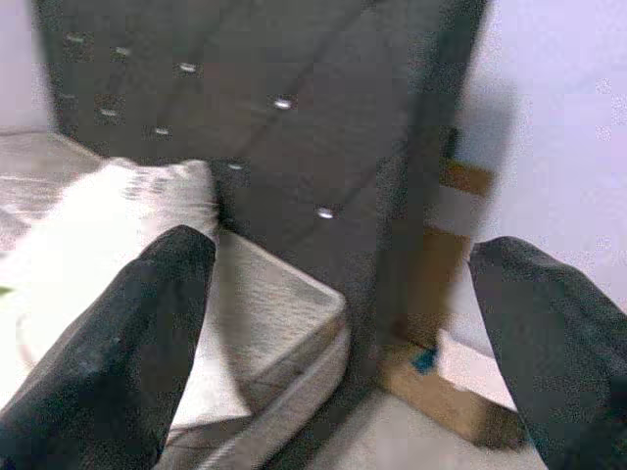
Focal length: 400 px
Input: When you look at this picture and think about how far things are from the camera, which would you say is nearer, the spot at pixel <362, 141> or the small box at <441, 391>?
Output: spot at pixel <362, 141>
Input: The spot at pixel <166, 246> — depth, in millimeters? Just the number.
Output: 83
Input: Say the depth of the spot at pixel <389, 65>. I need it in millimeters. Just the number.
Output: 609
